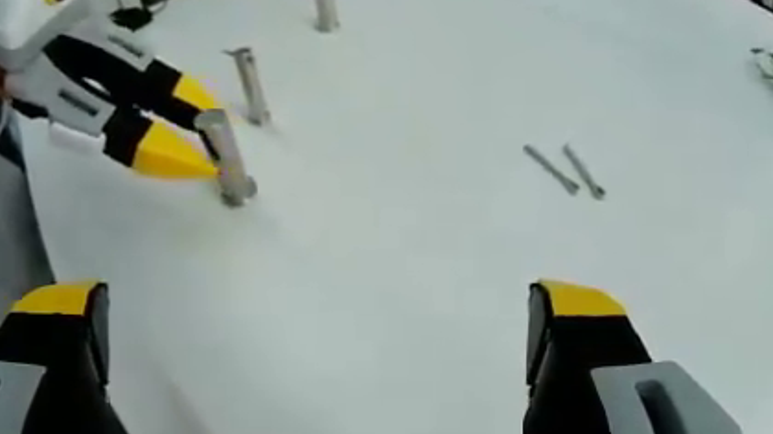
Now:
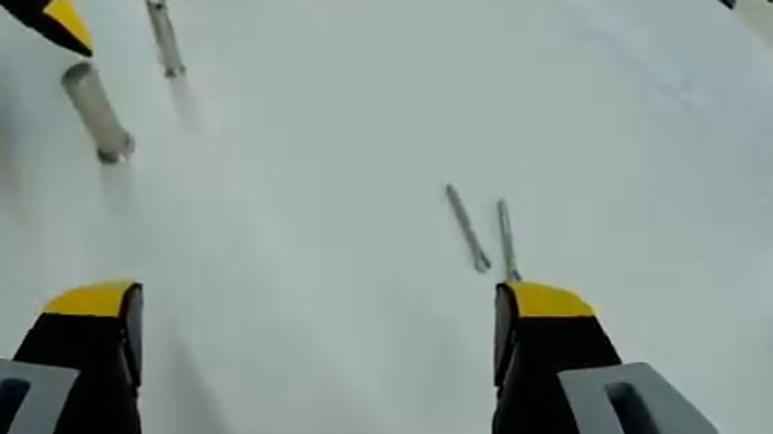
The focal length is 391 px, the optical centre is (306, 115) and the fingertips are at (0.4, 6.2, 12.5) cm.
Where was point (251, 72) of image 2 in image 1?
[329, 106]
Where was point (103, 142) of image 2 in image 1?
[229, 189]
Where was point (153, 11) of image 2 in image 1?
[243, 65]
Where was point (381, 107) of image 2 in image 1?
[449, 107]
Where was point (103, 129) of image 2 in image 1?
[232, 176]
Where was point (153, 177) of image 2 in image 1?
[287, 206]
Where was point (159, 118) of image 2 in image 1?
[267, 159]
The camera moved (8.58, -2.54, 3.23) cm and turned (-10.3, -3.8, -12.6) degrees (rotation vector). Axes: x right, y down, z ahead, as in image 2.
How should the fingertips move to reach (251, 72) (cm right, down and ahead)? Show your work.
Match in image 1: (329, 106)
Lens distortion: small
Without the rotation = (329, 106) rotated by (10.3, 3.8, 12.6) degrees = (365, 43)
Disparity in x = 365 - 251 = 114 px
Pixels from centre = 365 - 306 = 59 px
Depth = (focal length * move right - pixels from centre * move ahead) / disparity = (391 * 8.58 - 59 * 3.23) / 114 = (3354.78 - 190.57) / 114 = 3164.21 / 114 = 27.8 cm
Right of the camera = (x - centre x) * depth / focal length = (251 - 306) * 27.8 / 391 = -3.9 cm
Down from the camera = (y - centre y) * depth / focal length = (72 - 115) * 27.8 / 391 = -3.1 cm
Offset = (right, down, depth) - fingertips = (-3.9, -3.1, 27.8) - (0.4, 6.2, 12.5) = (-4.3, -9.3, 15.3) cm
Between the fingers? no
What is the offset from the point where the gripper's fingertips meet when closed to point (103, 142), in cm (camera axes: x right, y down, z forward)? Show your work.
Match in image 1: (229, 189)
Lens distortion: too large to triangulate
Depth: about 20.7 cm
Right of the camera: about -11.9 cm
Down from the camera: about 1.6 cm
Offset = (right, down, depth) - fingertips = (-11.9, 1.6, 20.7) - (0.4, 6.2, 12.5) = (-12.3, -4.6, 8.2) cm
Between the fingers? no
